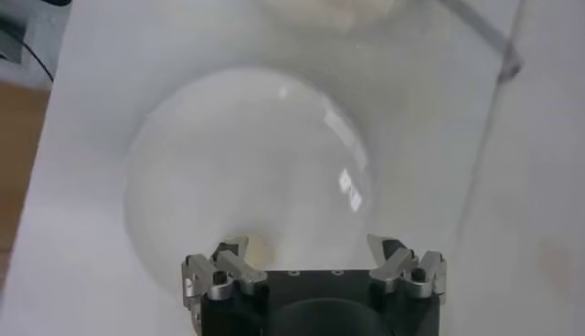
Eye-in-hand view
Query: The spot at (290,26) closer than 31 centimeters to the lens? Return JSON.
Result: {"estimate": false}
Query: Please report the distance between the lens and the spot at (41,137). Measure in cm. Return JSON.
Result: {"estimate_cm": 33.4}
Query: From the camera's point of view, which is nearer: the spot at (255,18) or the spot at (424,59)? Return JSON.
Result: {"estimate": "spot at (255,18)"}
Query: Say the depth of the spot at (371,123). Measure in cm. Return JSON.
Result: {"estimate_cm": 42.9}
